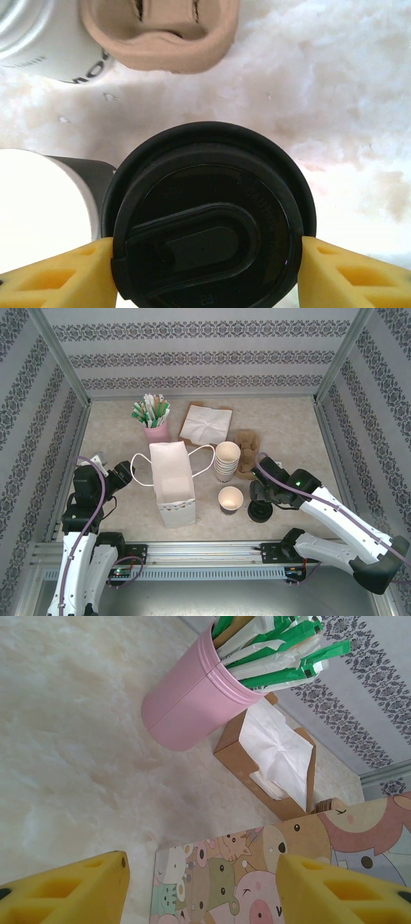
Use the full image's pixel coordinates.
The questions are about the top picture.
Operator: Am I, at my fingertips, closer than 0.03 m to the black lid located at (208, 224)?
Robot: Yes.
